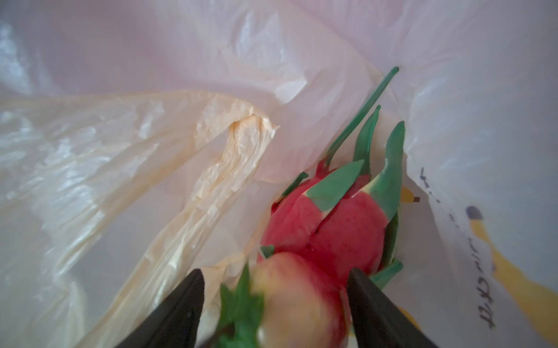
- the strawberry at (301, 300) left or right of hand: right
